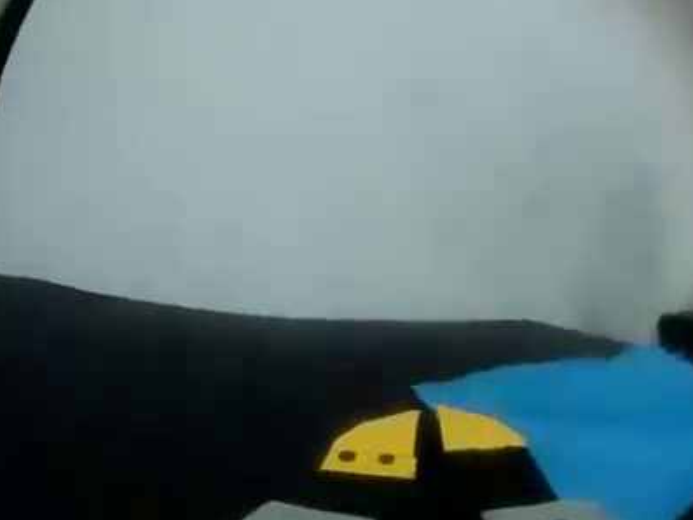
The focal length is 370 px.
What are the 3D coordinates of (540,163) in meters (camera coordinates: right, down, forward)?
(0.438, -0.224, 0.742)

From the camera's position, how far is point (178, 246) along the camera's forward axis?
0.565m

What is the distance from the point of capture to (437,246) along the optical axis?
69.2cm

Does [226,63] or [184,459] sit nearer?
[184,459]

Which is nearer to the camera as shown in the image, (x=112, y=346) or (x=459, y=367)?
(x=112, y=346)

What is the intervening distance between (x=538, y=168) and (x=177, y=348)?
78.8cm

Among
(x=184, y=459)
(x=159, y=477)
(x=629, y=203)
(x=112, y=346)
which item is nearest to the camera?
(x=159, y=477)

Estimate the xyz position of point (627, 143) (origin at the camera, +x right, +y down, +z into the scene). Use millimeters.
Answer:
(823, -350, 825)

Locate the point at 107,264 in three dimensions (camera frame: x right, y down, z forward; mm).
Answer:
(-409, 11, 529)

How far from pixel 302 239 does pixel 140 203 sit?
0.949ft

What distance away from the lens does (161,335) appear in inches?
15.39

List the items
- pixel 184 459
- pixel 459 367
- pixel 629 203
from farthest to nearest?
pixel 629 203 > pixel 459 367 > pixel 184 459

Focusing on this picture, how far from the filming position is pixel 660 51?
2.804ft

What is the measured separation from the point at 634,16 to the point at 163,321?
1.636 meters

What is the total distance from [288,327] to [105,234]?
35.2 cm

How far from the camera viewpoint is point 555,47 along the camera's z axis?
72.9 cm

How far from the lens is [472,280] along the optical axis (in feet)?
2.363

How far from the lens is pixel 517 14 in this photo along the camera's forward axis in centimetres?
69.3

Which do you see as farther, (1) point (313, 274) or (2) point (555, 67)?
(2) point (555, 67)

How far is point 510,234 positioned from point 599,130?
45.1 centimetres

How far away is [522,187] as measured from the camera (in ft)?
2.410

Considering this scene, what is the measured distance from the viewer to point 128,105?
0.510 meters

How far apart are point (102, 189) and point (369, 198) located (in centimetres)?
47.7
